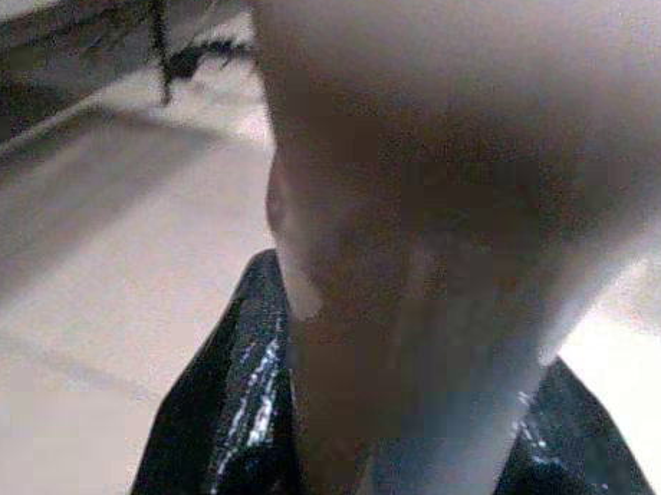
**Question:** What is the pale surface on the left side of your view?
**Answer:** A light-coloured, tiled-looking floor

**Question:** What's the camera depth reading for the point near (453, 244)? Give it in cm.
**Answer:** 5.4cm

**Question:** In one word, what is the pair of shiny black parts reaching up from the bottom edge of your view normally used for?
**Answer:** Gripping

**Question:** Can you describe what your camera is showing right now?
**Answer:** A large, blurry grey-brown object is very close to the camera, in front of two glossy black gripper fingers, with a pale floor and some dark things behind it.

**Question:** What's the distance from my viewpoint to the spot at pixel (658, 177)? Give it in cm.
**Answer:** 5.6cm

